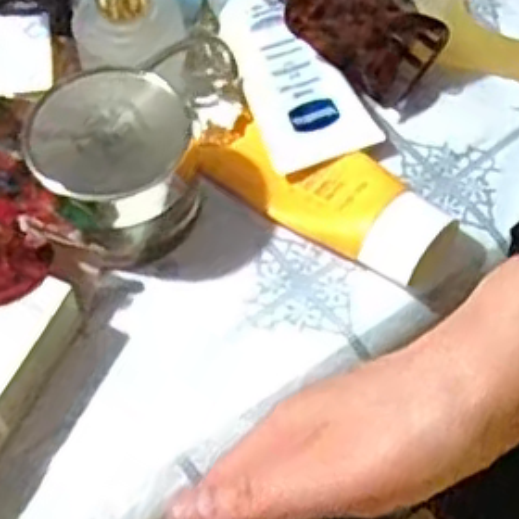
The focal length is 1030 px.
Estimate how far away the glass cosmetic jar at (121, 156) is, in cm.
43.6
